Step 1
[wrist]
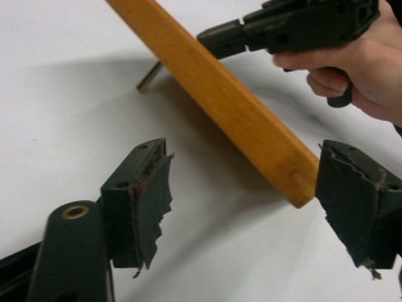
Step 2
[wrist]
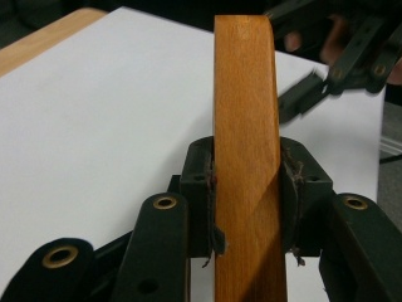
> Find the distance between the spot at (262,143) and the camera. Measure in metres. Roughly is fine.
0.10 m
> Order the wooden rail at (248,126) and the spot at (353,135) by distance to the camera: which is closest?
the wooden rail at (248,126)
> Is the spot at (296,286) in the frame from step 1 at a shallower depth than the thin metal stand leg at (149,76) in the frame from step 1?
yep
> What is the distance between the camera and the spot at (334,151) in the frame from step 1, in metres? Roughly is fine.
0.09 m
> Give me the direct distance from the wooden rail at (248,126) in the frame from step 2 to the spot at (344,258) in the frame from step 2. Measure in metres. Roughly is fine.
0.05 m
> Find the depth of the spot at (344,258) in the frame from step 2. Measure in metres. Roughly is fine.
0.07 m
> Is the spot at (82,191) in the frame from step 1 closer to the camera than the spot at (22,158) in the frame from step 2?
yep
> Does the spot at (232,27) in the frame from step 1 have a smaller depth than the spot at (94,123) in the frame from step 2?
yep
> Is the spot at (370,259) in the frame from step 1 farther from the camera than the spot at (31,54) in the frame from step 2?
nope
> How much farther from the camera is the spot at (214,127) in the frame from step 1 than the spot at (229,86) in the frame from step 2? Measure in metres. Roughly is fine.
0.13 m
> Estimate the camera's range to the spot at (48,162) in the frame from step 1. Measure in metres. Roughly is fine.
0.17 m
